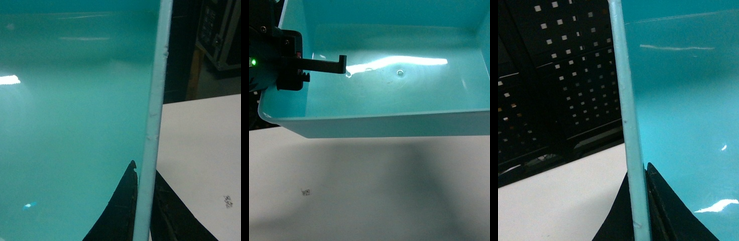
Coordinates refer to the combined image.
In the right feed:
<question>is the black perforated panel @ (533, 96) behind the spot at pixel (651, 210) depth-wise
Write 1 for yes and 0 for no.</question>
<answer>1</answer>
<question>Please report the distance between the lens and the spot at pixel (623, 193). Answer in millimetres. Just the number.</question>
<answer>75</answer>
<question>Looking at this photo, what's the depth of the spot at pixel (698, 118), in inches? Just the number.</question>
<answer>6.4</answer>
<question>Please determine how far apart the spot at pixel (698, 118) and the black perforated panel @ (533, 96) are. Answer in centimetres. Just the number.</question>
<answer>51.4</answer>
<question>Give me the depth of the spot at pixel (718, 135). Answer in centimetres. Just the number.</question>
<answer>16.1</answer>
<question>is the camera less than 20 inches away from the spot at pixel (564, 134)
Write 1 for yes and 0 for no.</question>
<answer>0</answer>
